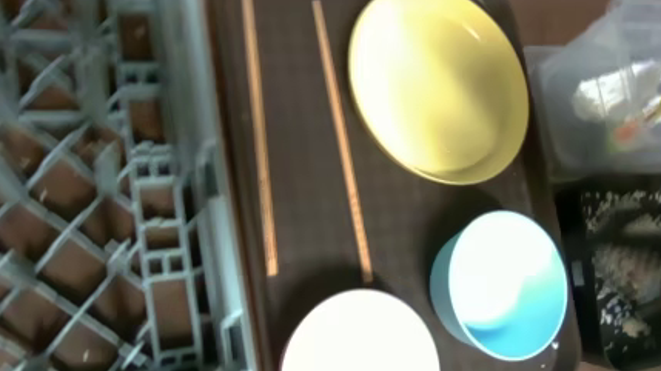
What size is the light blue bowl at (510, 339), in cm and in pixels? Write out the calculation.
Real size ≈ 12.1 cm
Edge pixels: (452, 237), (554, 338)
Size in the image = √((554 - 452)² + (338 - 237)²) = 144 px
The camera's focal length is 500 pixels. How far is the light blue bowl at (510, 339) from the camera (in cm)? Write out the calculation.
Distance = focal length × real size / size in the image = 500 × 12.1 / 144 = 42.0 cm
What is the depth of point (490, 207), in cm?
45.9
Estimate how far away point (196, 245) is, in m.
0.344
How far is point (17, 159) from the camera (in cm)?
31.5
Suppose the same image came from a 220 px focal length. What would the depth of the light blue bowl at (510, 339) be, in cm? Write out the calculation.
Distance = focal length × real size / size in the image = 220 × 12.1 / 144 = 18.5 cm
